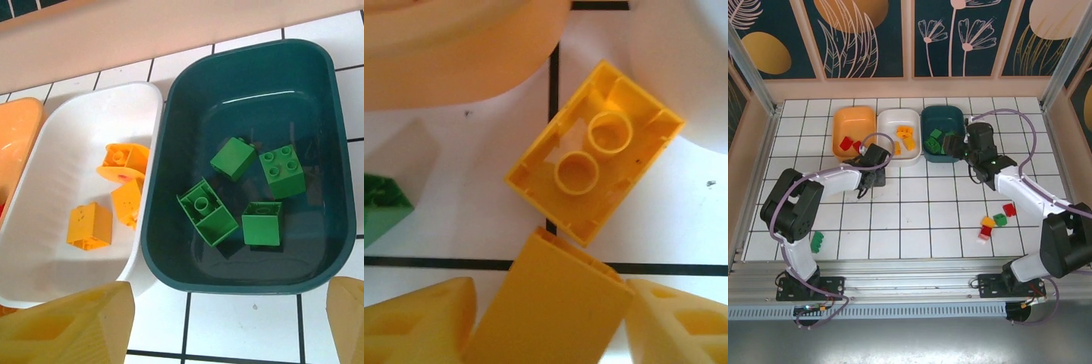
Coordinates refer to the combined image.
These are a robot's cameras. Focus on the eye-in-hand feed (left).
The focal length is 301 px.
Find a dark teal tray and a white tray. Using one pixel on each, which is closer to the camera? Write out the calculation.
Dark teal tray: pixel (340, 220), depth ≈ 23.0 cm
White tray: pixel (49, 251), depth ≈ 33.5 cm
Comparison: 23.0 < 33.5
Closer to the camera: dark teal tray
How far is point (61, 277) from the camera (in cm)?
32.7
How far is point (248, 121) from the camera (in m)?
0.345
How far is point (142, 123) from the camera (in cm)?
38.5
